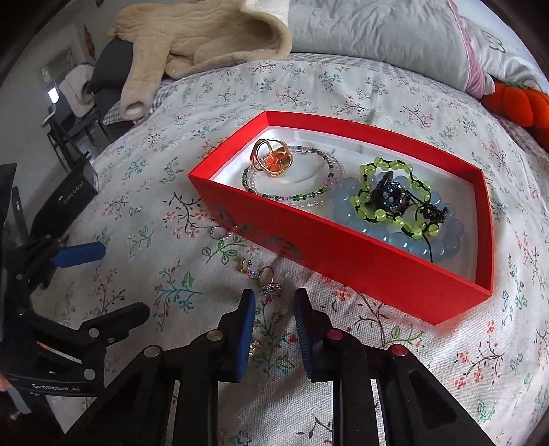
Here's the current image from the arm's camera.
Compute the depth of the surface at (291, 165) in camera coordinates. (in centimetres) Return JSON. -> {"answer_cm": 14.5}
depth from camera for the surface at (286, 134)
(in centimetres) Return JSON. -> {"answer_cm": 15.6}
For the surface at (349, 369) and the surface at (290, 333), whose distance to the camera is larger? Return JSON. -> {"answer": "surface at (290, 333)"}
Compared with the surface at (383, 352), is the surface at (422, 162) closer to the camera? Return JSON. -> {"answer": false}
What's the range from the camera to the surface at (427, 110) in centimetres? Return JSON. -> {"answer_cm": 22.3}
